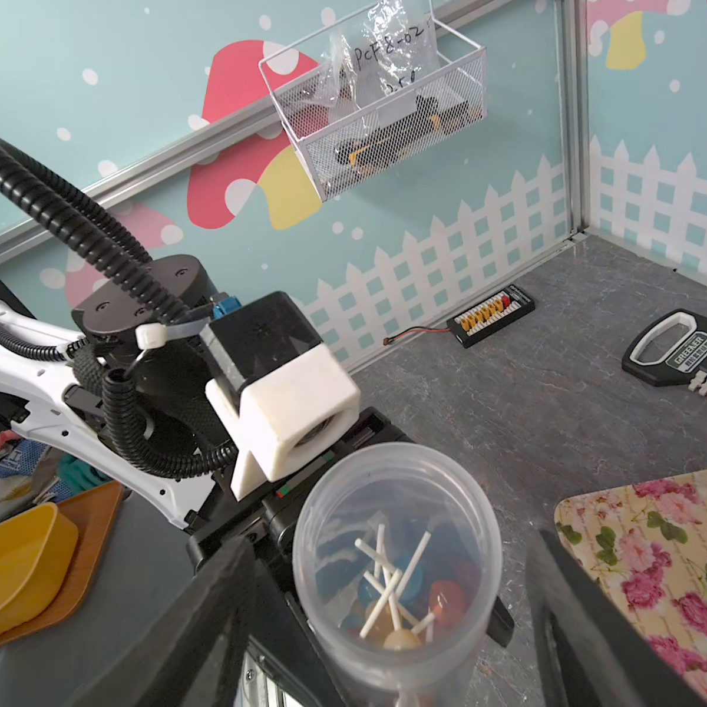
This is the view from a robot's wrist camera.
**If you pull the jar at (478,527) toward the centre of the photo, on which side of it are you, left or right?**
left

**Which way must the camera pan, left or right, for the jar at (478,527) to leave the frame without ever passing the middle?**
left

